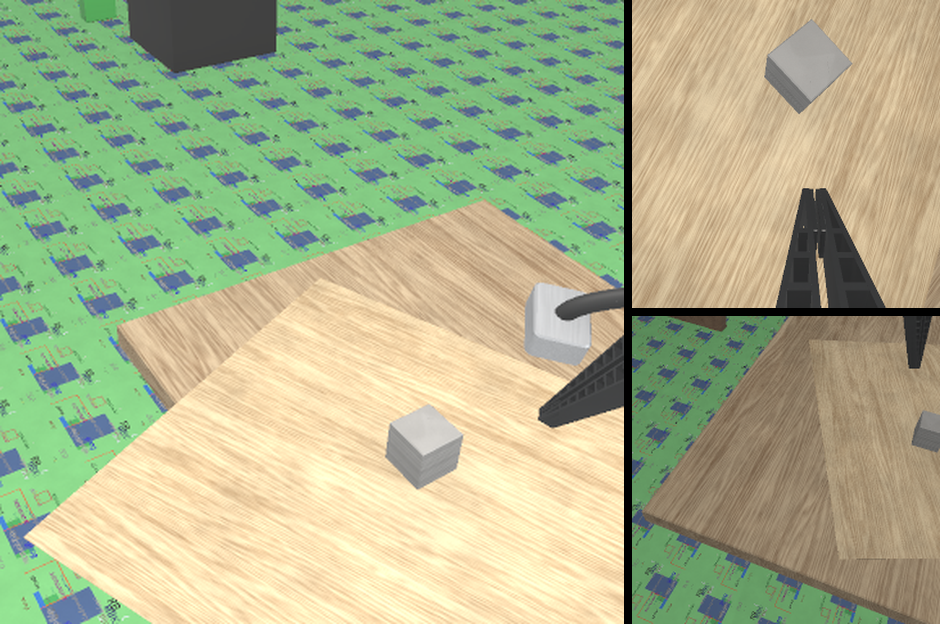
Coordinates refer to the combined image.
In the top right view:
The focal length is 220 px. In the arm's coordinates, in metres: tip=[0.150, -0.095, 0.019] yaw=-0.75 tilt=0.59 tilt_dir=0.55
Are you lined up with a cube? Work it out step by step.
Cube: pixel (804, 65)
Going straight down, the gripper lands at: (787, 183)
Offset right in the image ~ 0.005 m
Offset up in the image ~ 0.088 m
Image right, in the arm's axes = (cos(yaw), sin(yaw)) = (cos(-0.75), sin(-0.75)) = (0.732, -0.682)
Image up, in the arm's axes = (-sin(yaw), cos(yaw)) = (0.682, 0.732)
Move = offset right * image right + offset up * image up = 0.005 * (0.732, -0.682) + 0.088 * (0.682, 0.732) = (0.064, 0.061) m
New position = tip + move = (0.150, -0.095) + (0.064, 0.061) = (0.214, -0.034) m
Length of the move = sqrt(0.064**2 + 0.061**2) = 0.088 m
Lined up (within 0.02 m)? 0.088 >= 0.02, so no
